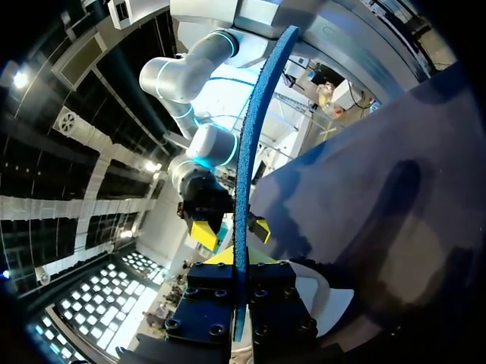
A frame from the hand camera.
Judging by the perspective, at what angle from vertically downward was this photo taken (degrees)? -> 84
